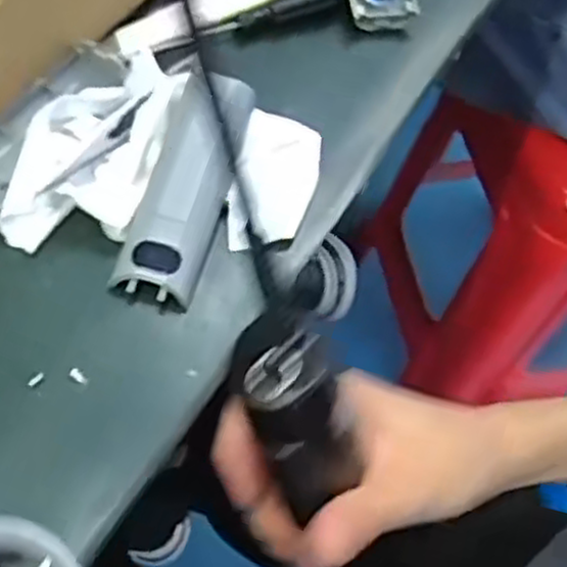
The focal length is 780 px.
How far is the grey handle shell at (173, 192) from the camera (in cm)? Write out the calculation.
Edge pixels: (233, 79), (156, 300)
Physical span ~ 9.9 cm
Apparent span = sqrt((233 - 156)**2 + (300 - 79)**2) = 234 px
Depth = focal length * physical span / apparent span = 780 * 9.9 / 234 = 33.0 cm
